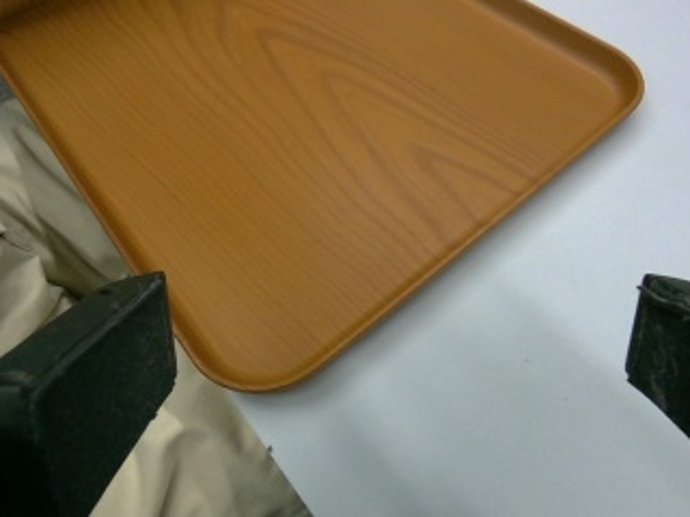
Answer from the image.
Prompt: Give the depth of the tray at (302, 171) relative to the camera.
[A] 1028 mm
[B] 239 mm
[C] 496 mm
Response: B

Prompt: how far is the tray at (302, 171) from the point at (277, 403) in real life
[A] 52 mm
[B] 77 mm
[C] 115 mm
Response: C

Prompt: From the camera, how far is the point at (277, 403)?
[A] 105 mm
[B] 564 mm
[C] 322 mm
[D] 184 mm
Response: D

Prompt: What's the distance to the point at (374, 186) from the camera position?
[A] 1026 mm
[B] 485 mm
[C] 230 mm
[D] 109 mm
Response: C

